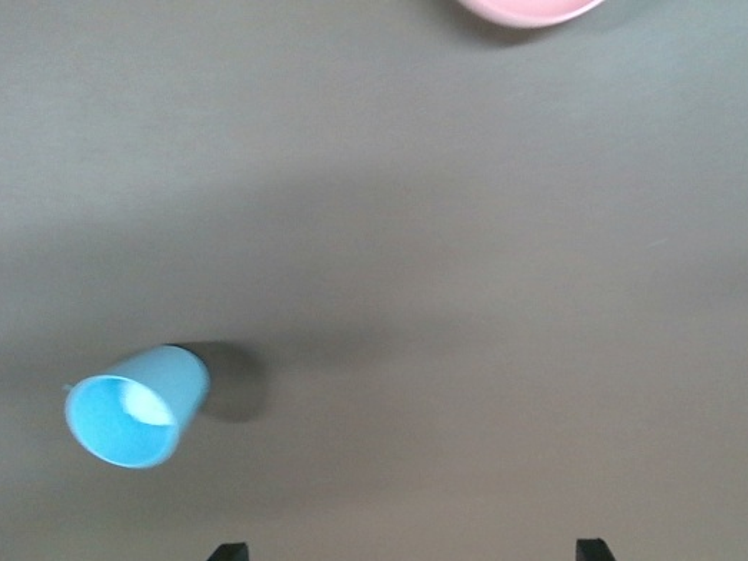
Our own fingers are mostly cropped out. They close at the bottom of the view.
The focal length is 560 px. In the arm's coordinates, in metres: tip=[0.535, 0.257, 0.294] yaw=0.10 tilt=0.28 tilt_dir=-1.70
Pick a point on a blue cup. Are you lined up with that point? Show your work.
Blue cup: at (129, 414)
Spot straight below the gripper: (458, 279)
Gap right in the picture ≈ -0.258 m
Gap up in the picture ≈ -0.094 m
Picture right, in the arm's axes = (cos(yaw), sin(yaw)) = (cos(0.10), sin(0.10)) = (0.995, 0.100)
Picture up, in the arm's axes = (-sin(yaw), cos(yaw)) = (-0.100, 0.995)
Move = gap right × picture right + gap up × picture up = -0.258 × (0.995, 0.100) + (-0.094) × (-0.100, 0.995) = (-0.247, -0.119) m
New position = tip + move = (0.535, 0.257) + (-0.247, -0.119) = (0.288, 0.138) m
Distance to move = √((-0.247)² + (-0.119)²) = 0.274 m
Lined up (within 0.02 m)? 0.274 ≥ 0.02, so no
